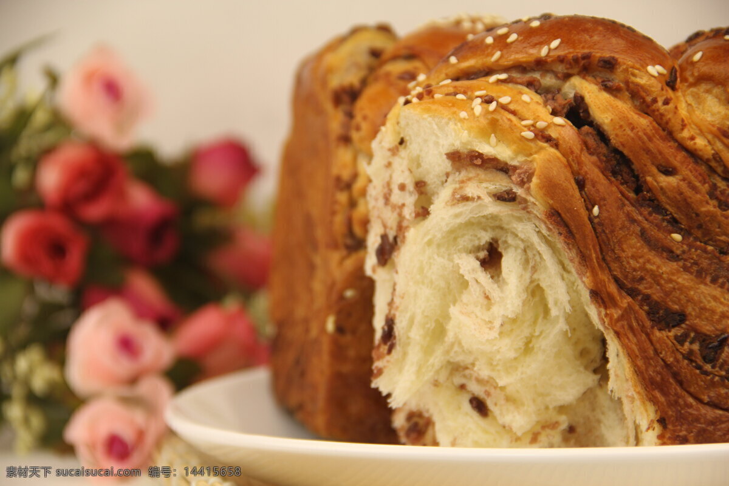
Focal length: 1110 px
The pink rose @ (120, 426) is roughly 4 cm across.
The depth at the pink rose @ (120, 426) is 39 cm.
